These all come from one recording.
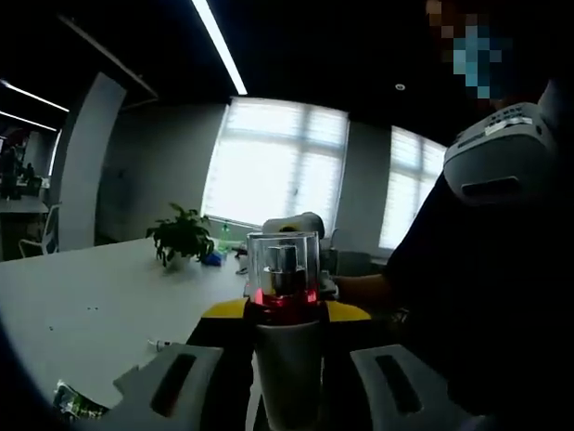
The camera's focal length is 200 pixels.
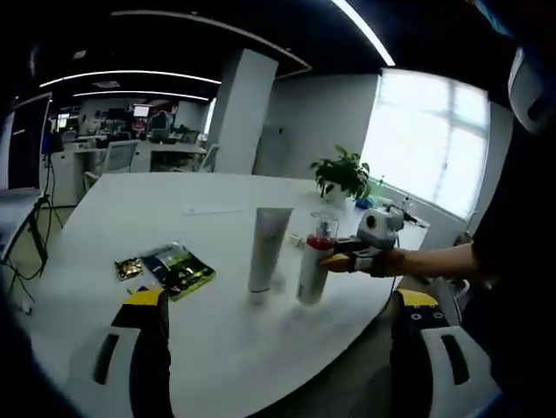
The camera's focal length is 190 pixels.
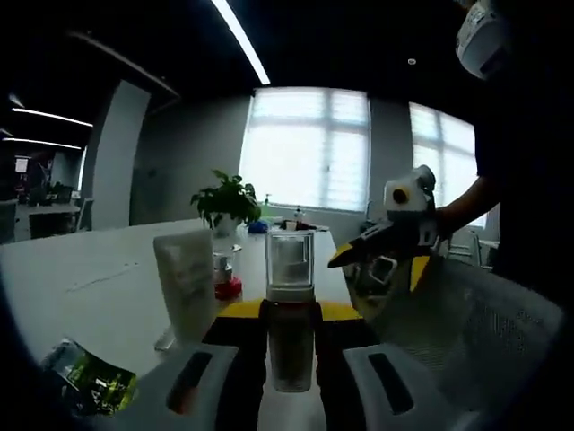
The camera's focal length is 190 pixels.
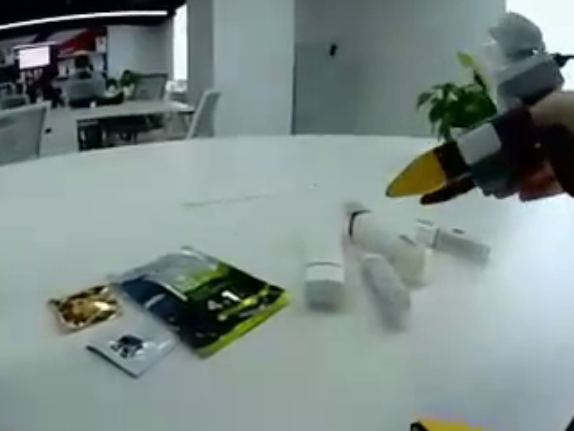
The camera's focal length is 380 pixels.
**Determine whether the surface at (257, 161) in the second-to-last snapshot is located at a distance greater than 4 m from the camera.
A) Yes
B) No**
B)

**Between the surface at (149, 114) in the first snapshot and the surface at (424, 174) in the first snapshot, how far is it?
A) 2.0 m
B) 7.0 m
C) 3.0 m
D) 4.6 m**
D)

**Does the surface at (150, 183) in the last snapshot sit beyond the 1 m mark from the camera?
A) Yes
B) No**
B)

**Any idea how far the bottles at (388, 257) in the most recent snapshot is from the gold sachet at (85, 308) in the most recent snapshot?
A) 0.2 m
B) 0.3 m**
B)

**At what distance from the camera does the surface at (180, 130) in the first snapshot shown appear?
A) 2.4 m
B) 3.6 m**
A)

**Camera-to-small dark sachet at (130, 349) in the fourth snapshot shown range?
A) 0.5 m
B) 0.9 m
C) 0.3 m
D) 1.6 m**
C)

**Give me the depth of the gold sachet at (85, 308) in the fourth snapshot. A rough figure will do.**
0.3 m

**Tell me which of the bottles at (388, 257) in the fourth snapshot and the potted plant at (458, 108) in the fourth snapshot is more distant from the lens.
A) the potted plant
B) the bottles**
A)

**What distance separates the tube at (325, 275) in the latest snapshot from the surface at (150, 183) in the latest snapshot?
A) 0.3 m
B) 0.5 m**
B)

